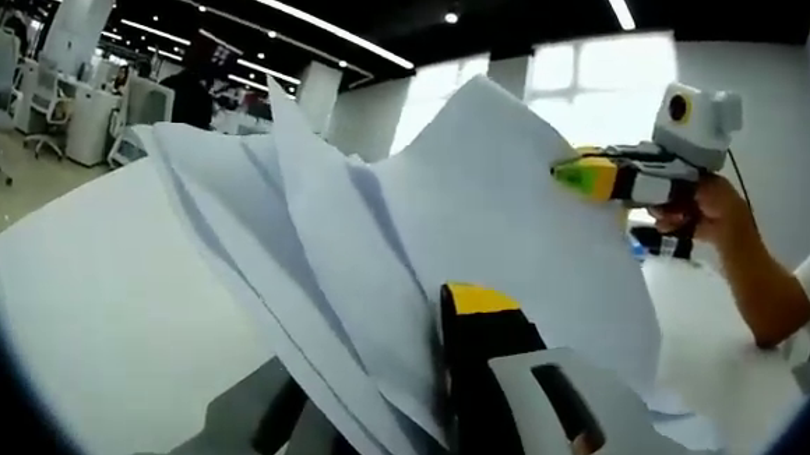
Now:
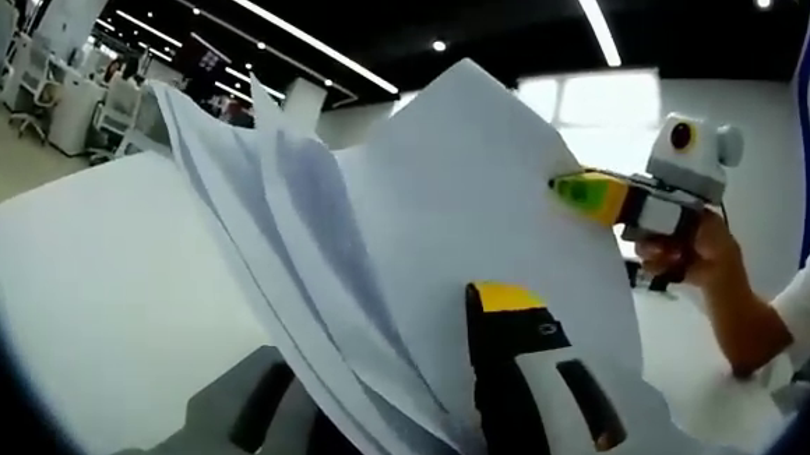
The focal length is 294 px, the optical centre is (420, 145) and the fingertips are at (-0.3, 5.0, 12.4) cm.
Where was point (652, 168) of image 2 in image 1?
[657, 135]
